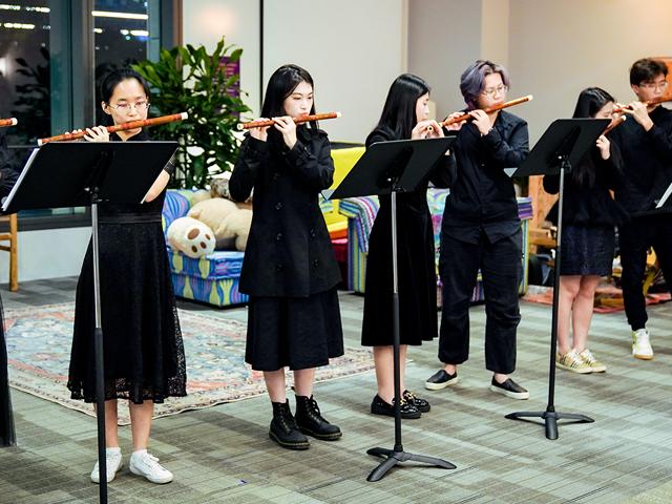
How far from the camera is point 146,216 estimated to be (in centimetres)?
352

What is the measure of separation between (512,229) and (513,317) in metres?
0.37

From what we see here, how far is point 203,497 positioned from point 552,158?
1.86 m

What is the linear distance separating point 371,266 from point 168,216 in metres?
3.03

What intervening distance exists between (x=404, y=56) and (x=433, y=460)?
24.4 feet

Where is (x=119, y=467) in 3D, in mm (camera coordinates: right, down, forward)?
(-747, 743, 3761)

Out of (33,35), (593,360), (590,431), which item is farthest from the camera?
(33,35)

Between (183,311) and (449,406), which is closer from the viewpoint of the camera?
(449,406)

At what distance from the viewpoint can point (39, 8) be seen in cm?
811

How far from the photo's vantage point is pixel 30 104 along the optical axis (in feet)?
26.9

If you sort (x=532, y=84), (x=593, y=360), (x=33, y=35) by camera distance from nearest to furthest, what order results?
(x=593, y=360) < (x=33, y=35) < (x=532, y=84)

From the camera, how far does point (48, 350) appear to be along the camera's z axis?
18.7 ft

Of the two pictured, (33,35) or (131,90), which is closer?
(131,90)

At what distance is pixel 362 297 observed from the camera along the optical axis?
749cm

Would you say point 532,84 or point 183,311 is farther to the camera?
point 532,84

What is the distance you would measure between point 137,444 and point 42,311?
10.8ft

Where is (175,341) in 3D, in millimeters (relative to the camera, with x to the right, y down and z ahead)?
(-529, 297, 3609)

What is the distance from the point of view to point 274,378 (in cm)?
406

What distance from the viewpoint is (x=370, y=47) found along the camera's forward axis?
1017cm

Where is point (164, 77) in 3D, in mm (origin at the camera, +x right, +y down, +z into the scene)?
(-1255, -1278, 7987)

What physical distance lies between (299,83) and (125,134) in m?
0.67

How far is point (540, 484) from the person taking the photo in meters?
3.65

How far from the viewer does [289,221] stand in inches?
155
